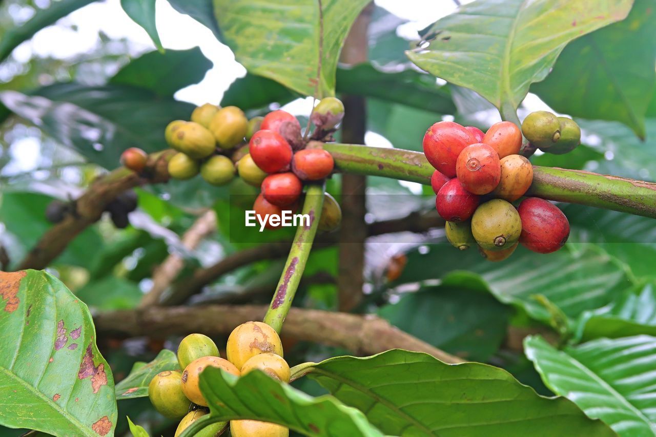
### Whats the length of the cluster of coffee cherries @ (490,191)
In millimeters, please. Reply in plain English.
The longest visible dimension of the cluster of coffee cherries @ (490,191) is 42 millimeters.

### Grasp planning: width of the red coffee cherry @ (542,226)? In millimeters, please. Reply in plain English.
To grasp the red coffee cherry @ (542,226), the gripper must open about 13 millimeters.

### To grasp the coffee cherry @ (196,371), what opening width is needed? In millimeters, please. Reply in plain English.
The width of the coffee cherry @ (196,371) is 13 millimeters.

